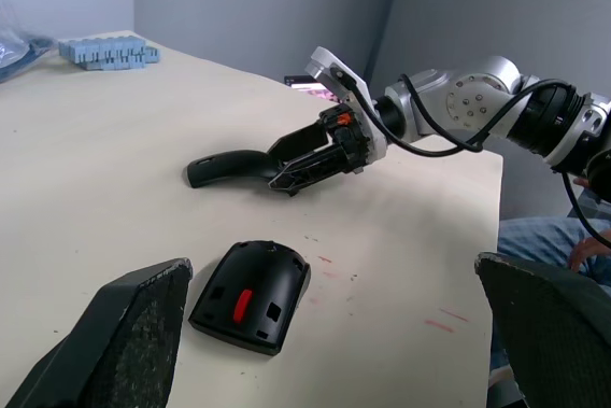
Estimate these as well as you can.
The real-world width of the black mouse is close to 5.5 centimetres.
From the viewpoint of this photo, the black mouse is 25.3 centimetres away.
